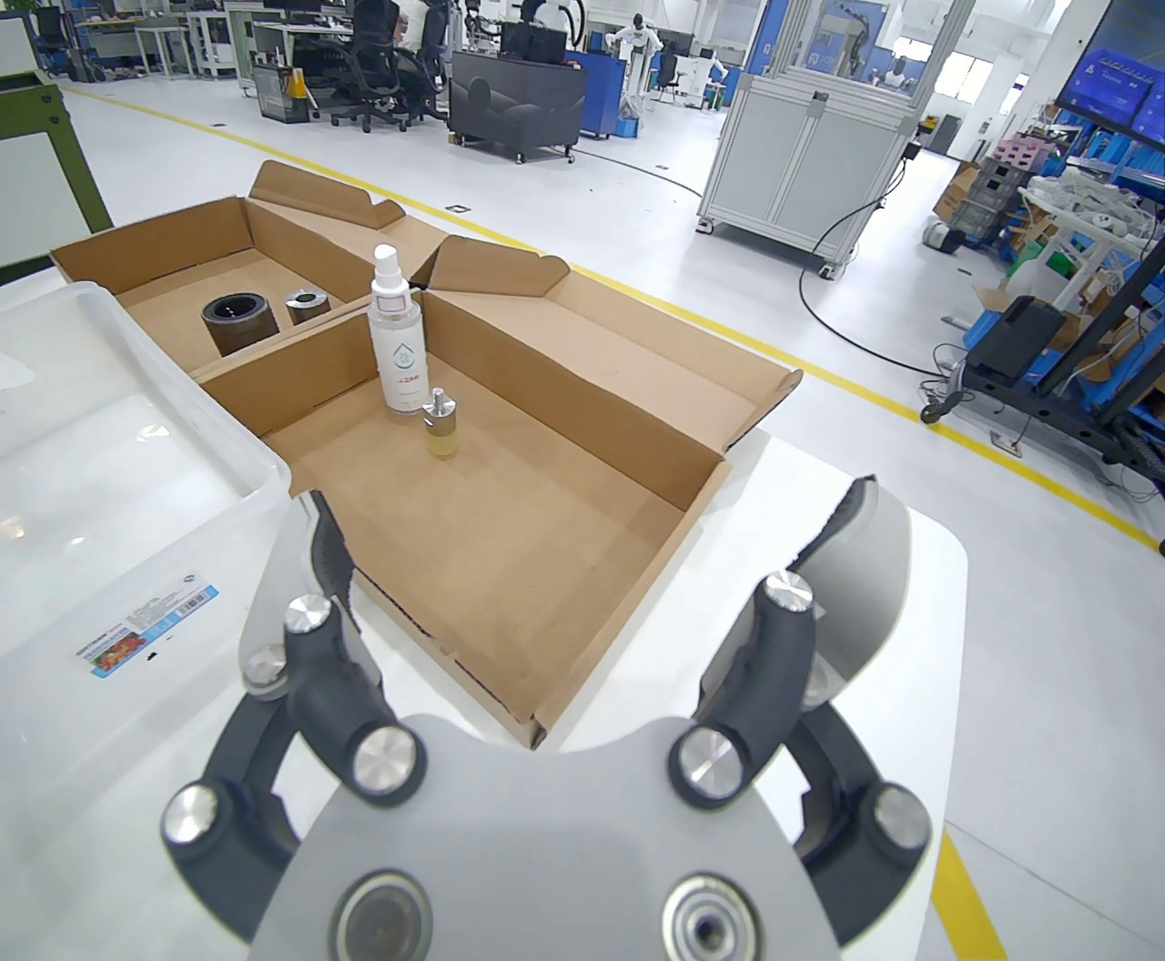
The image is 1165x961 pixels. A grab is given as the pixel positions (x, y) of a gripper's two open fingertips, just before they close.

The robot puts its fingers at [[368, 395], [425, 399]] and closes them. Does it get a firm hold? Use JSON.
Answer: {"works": false, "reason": "misses"}

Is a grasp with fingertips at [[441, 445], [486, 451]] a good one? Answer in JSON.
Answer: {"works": false, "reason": "misses"}

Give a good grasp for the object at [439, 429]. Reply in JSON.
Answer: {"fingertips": [[417, 438], [463, 412]]}

